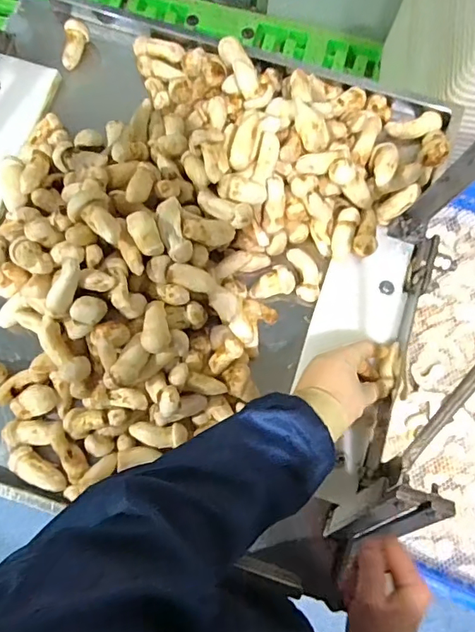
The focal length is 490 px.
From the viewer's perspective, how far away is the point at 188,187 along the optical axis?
0.566m

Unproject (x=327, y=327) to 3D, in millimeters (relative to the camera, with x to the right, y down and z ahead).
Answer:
(103, 13, 566)

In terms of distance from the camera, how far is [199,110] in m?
0.603

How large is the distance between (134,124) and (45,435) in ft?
1.233

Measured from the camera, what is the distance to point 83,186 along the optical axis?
0.518 meters

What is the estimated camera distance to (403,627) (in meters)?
0.380

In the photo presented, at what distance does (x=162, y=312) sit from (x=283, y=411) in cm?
16.7

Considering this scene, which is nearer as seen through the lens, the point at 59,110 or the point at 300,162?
the point at 300,162

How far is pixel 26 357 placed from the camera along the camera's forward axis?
56.6 centimetres

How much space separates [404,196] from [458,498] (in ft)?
1.529

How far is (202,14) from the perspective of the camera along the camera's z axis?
145.9 centimetres

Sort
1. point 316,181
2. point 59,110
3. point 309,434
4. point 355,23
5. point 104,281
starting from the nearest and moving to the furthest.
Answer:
1. point 309,434
2. point 104,281
3. point 316,181
4. point 59,110
5. point 355,23

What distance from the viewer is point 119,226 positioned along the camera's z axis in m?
0.500

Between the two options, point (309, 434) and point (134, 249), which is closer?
point (309, 434)

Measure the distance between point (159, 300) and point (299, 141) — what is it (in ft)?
0.756

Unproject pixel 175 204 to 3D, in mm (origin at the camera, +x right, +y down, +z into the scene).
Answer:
(-65, -116, 514)

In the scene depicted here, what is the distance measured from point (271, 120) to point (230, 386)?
0.296 metres

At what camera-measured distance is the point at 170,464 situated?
13.79 inches

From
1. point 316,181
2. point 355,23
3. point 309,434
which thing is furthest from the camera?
point 355,23

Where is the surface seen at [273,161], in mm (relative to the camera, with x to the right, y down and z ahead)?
(38, -166, 536)

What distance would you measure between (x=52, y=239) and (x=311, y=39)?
126.4 centimetres

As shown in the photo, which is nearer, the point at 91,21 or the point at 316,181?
the point at 316,181

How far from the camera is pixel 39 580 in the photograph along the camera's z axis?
236 millimetres
